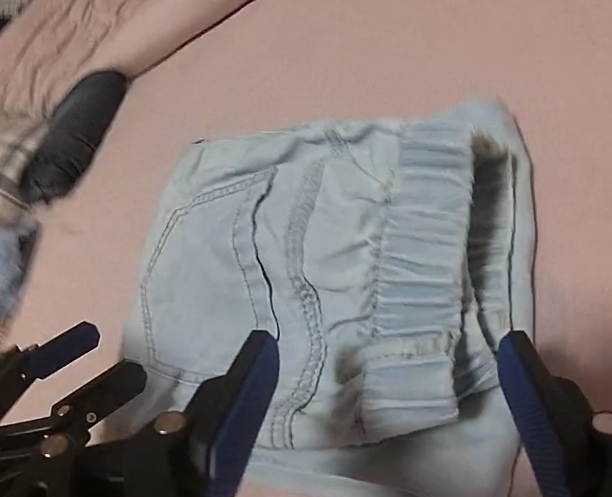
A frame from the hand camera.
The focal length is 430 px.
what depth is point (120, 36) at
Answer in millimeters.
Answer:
About 713 millimeters from the camera.
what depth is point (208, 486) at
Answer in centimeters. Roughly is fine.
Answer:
Its depth is about 7 centimeters.
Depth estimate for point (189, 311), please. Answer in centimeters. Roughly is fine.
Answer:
Somewhere near 28 centimeters.
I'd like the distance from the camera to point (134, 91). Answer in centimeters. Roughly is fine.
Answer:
70 centimeters, roughly.
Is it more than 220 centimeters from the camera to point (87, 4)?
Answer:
nope
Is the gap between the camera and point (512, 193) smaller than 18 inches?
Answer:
yep
